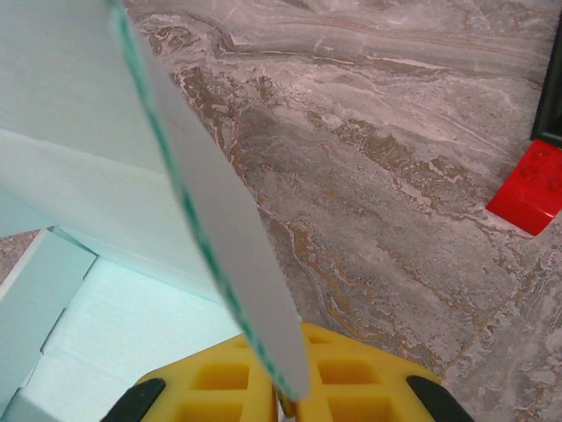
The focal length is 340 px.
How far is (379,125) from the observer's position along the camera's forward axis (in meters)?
0.261

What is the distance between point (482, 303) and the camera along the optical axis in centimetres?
19.1

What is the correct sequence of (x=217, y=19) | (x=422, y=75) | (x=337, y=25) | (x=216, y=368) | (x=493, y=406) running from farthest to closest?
(x=217, y=19) > (x=337, y=25) > (x=422, y=75) > (x=493, y=406) > (x=216, y=368)

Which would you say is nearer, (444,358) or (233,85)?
(444,358)

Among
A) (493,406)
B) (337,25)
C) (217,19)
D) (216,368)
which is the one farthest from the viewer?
(217,19)

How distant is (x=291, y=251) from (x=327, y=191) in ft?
0.164

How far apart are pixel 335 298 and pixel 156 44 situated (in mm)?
303

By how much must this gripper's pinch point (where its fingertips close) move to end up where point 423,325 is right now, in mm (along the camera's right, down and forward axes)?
(77, 28, 96)

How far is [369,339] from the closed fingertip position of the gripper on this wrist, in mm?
112

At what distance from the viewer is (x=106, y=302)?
20.4cm

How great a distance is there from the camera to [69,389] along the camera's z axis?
185mm

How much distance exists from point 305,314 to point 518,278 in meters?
0.125

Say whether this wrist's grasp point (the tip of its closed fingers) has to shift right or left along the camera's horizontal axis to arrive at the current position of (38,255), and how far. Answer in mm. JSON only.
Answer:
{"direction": "left", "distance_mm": 130}

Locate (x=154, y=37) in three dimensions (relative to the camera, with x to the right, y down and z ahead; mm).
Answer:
(-130, -177, 347)

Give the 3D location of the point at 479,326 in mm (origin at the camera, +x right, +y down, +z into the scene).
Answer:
(108, 63, 186)

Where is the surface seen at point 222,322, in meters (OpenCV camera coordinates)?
(-0.033, 0.061, 0.189)

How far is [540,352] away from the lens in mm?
177

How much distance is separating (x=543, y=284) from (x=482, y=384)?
2.71 inches

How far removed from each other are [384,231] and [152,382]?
0.180 m

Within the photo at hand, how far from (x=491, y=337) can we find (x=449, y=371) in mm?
31

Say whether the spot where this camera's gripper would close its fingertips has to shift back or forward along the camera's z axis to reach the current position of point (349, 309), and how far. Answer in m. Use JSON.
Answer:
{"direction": "forward", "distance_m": 0.104}

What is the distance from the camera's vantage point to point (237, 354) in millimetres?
73

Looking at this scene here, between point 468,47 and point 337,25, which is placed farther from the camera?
point 337,25

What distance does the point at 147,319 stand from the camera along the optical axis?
0.646 ft

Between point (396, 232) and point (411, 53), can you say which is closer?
point (396, 232)

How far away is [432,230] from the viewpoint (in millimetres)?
215

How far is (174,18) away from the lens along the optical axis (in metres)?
0.359
